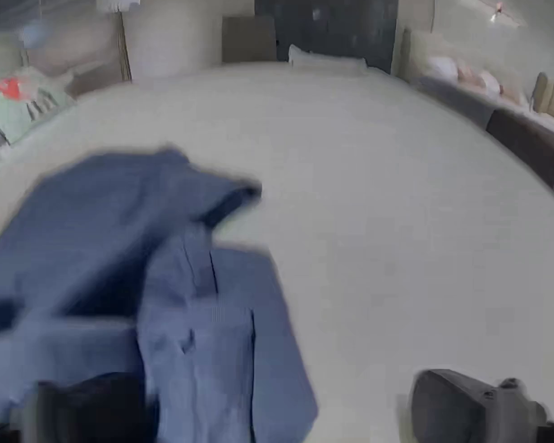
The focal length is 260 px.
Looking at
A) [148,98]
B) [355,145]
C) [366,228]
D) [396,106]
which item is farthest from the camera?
[148,98]

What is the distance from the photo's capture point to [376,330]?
12.7cm

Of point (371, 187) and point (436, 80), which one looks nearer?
point (371, 187)

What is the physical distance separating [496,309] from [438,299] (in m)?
0.055

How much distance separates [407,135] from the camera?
374 millimetres

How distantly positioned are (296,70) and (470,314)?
0.940 m

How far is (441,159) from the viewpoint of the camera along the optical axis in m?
0.315

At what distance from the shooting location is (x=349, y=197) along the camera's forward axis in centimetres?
22.9

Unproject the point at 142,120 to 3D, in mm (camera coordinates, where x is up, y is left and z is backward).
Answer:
(204, 262, -439)

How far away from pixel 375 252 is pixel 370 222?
3.3 cm

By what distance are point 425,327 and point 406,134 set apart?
0.344 metres

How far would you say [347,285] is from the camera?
152 mm

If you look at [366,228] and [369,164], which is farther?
[369,164]

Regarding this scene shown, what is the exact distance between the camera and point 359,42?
2217 mm

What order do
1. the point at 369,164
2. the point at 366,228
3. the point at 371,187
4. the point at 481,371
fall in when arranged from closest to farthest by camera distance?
the point at 481,371 < the point at 366,228 < the point at 371,187 < the point at 369,164

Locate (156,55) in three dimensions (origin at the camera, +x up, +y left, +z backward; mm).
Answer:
(1737, 1226, -2125)

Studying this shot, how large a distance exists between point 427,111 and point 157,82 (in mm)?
911

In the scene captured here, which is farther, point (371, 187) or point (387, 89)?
point (387, 89)

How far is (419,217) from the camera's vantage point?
210 millimetres

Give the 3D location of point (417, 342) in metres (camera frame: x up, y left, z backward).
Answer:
(-0.067, -0.081, -0.121)

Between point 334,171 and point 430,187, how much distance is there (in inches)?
4.39

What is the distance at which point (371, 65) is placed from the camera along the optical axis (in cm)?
238.4

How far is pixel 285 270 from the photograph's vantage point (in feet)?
0.524
